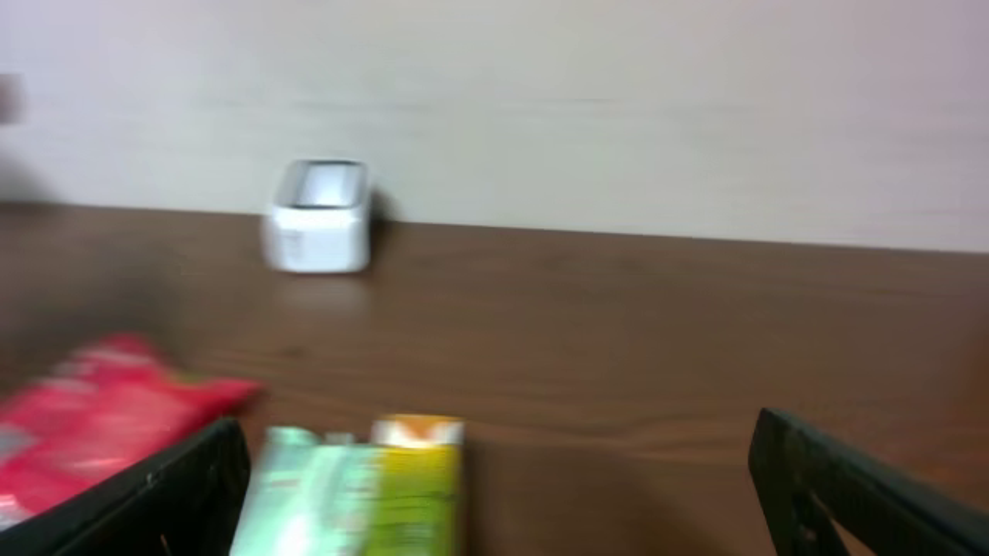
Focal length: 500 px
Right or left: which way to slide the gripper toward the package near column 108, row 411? The answer is left.
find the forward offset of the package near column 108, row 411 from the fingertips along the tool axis 15.4cm from the fingertips.
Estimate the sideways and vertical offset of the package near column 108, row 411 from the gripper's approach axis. It's 22.0cm to the left and 11.8cm down.
